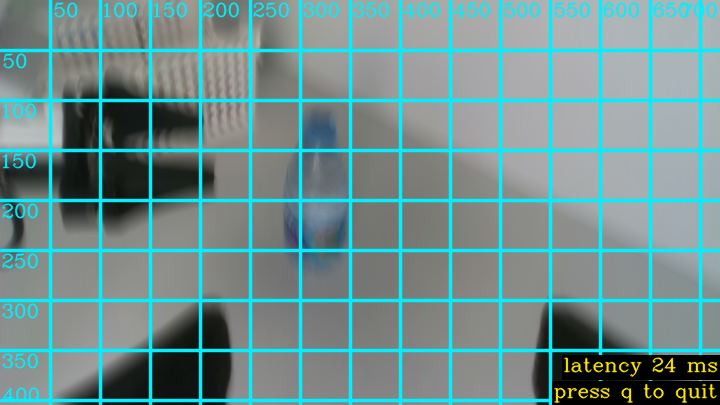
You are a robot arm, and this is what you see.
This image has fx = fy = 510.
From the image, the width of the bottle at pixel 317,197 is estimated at 2.3 inches.
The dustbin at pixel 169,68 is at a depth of 23.1 inches.
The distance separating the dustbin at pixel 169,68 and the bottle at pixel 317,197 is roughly 10.4 inches.
